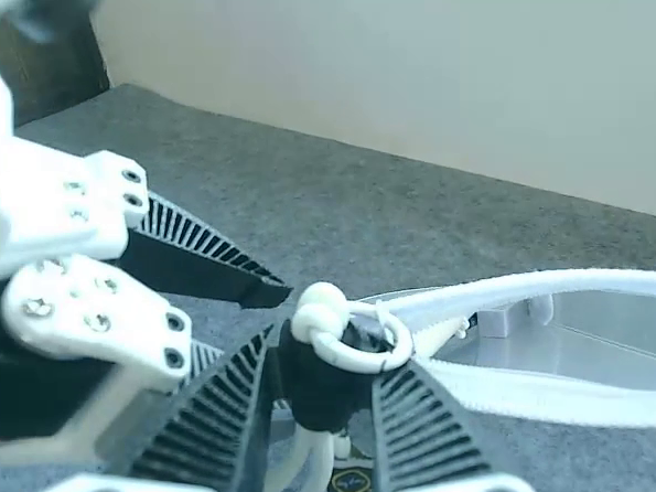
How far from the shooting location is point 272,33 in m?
0.549

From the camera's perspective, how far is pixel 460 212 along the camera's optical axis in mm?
447

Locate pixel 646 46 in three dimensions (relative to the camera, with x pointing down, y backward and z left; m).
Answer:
(-0.151, -0.366, -0.241)

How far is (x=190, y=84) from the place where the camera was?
666mm

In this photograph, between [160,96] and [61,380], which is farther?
[160,96]

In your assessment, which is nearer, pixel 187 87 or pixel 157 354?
pixel 157 354

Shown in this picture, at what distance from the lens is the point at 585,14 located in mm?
376

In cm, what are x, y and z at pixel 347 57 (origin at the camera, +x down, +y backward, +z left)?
(-19.4, -51.2, -2.1)

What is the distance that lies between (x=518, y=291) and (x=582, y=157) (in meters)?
0.368

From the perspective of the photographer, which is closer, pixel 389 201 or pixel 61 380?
pixel 61 380

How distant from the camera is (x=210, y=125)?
630 millimetres

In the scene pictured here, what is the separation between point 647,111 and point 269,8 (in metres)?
0.378

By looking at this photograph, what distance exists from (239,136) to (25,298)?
528 millimetres

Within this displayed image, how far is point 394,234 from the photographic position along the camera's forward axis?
424mm

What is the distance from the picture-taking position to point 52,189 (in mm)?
114

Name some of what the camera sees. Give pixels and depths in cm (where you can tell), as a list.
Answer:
- small white bead (319, 301): 11.0 cm
- white ring (356, 354)

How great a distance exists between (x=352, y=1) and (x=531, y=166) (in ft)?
0.763

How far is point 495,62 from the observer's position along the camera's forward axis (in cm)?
43.3
